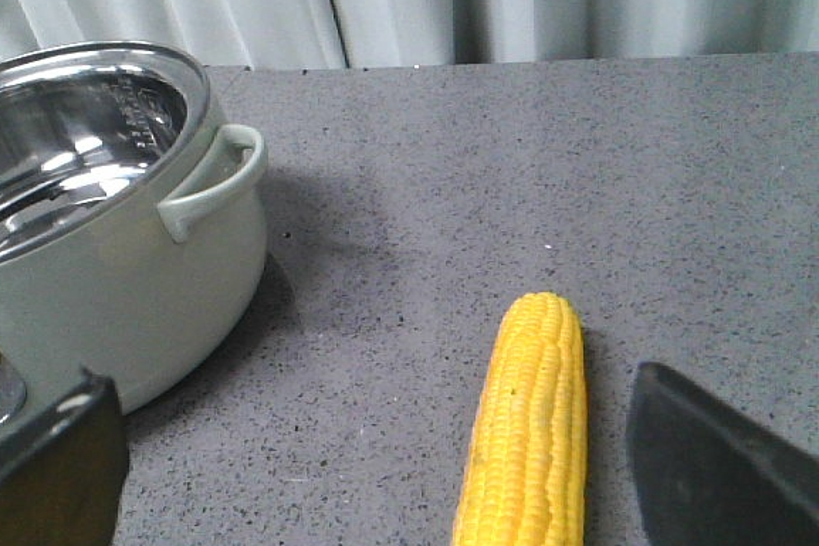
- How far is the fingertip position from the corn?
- around 167 millimeters
